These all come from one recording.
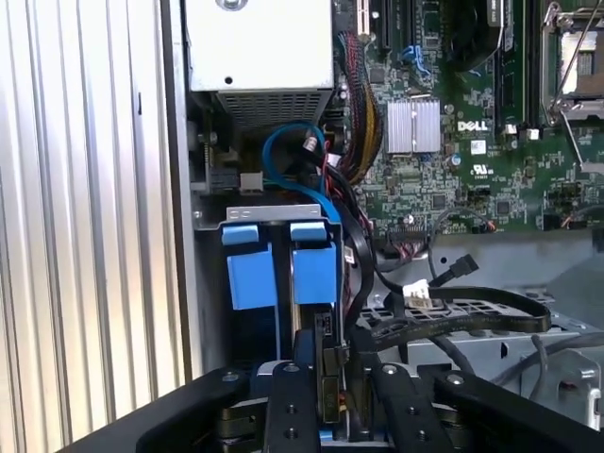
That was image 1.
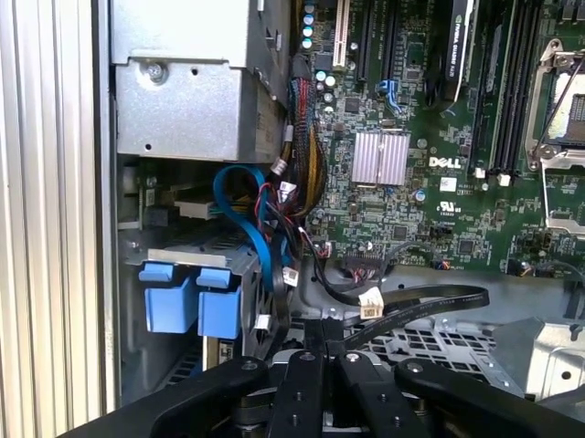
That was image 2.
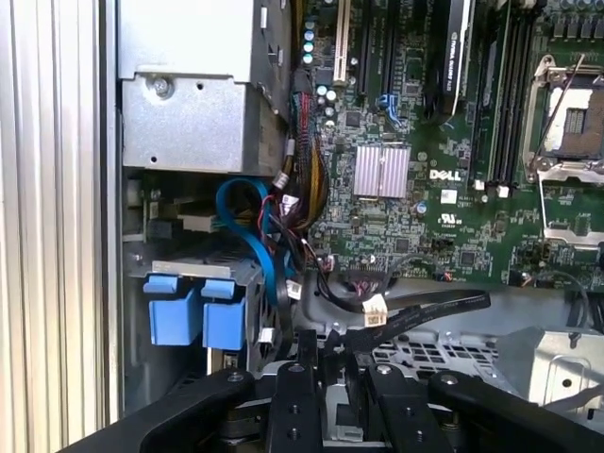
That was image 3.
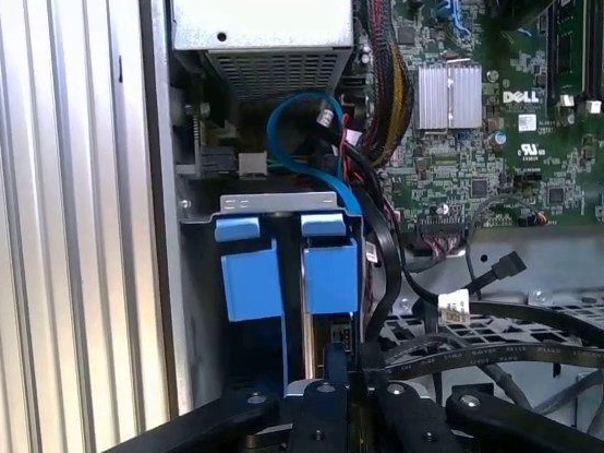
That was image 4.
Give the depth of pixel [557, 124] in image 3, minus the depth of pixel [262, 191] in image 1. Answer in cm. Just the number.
6.8
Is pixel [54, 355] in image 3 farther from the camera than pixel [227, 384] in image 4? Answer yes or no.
No
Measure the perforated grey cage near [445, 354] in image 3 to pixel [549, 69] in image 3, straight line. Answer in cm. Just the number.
25.0
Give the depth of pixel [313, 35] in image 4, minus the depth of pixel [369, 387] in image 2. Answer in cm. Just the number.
5.4
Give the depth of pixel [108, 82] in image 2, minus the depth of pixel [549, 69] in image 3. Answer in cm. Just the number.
-12.5
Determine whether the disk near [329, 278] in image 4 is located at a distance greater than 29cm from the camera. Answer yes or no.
No
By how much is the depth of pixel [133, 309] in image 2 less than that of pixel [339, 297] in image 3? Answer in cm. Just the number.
12.5
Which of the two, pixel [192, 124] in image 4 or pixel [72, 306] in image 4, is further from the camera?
pixel [72, 306] in image 4
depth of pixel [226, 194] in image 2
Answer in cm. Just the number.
25.8
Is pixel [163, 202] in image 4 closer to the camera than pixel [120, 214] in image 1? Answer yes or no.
Yes
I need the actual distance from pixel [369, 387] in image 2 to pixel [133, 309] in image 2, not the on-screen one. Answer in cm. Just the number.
16.7
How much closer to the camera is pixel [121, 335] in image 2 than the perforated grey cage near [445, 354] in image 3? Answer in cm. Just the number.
11.9
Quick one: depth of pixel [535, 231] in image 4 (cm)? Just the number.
31.8
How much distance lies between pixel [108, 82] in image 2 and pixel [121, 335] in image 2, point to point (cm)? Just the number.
13.6
